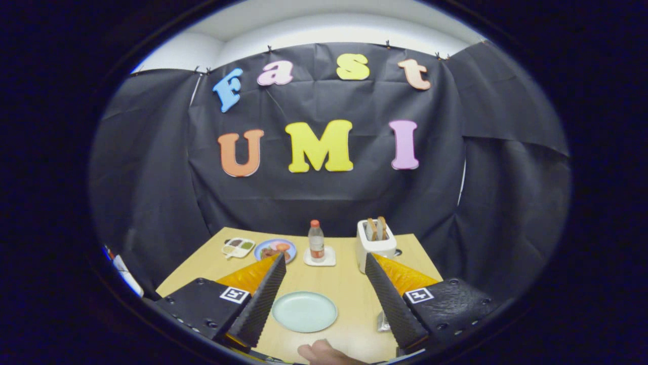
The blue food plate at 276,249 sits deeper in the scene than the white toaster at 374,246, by 0.18 meters.
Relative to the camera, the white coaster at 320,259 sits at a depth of 0.62 meters.
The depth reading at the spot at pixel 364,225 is 0.64 meters.
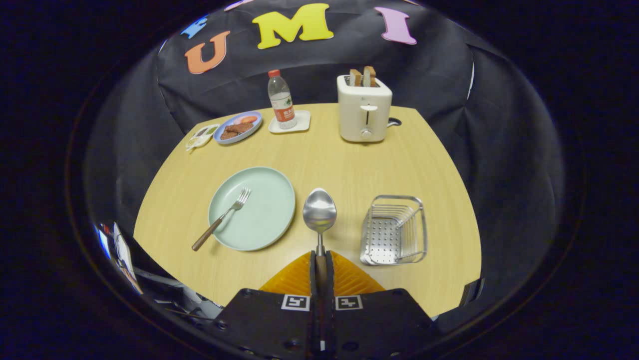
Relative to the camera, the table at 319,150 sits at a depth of 0.41 meters.
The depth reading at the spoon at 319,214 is 0.16 meters.
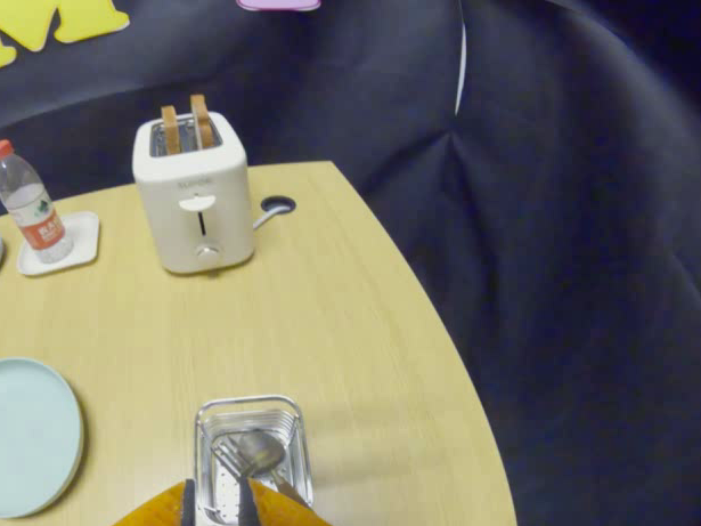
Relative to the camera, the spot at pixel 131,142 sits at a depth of 0.61 meters.
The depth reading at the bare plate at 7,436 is 0.20 meters.
